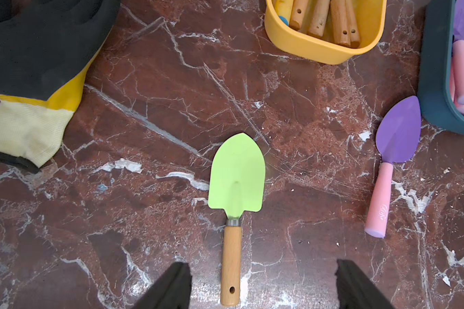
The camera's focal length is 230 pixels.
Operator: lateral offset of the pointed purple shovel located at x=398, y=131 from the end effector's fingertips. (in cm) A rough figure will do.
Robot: Right 22 cm
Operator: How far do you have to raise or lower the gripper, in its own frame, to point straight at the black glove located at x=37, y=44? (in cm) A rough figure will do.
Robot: Up 6 cm
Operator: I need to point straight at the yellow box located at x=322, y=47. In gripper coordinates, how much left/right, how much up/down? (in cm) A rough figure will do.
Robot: Right 8 cm; up 6 cm
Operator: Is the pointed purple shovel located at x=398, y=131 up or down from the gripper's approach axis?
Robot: Down
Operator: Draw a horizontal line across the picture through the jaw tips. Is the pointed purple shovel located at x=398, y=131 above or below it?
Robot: Above
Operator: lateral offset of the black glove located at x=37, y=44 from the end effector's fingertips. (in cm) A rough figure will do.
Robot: Left 24 cm
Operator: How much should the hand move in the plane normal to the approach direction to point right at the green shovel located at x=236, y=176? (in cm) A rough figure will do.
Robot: Left 3 cm; down 9 cm
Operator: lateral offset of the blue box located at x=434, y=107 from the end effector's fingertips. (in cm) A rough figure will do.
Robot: Right 26 cm
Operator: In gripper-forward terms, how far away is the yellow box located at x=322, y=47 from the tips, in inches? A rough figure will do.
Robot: Approximately 10 in
